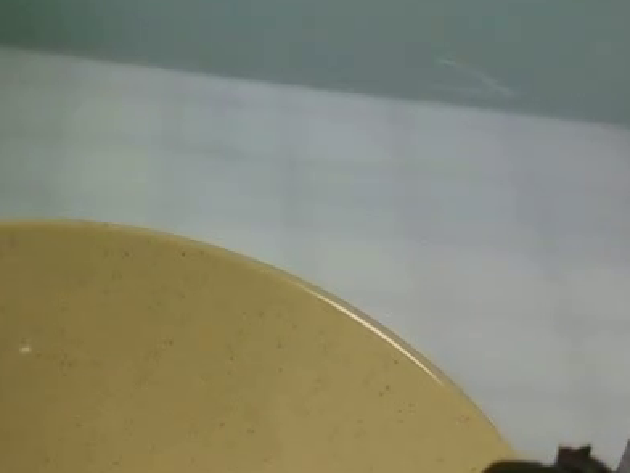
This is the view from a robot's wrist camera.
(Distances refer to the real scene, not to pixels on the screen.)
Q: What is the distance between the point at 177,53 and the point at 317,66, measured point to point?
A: 62 millimetres
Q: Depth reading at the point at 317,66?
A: 652 millimetres
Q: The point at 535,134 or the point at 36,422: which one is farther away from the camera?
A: the point at 535,134
